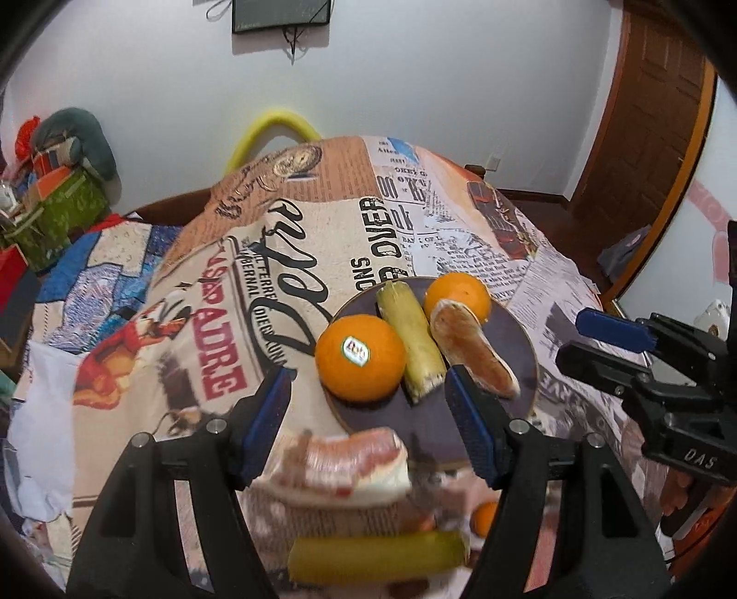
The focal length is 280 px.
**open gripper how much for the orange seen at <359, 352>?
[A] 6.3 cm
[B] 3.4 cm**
[A]

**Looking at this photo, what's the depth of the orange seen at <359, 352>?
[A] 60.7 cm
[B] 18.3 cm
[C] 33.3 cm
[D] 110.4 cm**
[B]

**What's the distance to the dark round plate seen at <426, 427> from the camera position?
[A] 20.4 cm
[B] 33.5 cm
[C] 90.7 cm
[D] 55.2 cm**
[A]

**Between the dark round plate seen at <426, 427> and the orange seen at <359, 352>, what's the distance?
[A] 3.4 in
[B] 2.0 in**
[A]

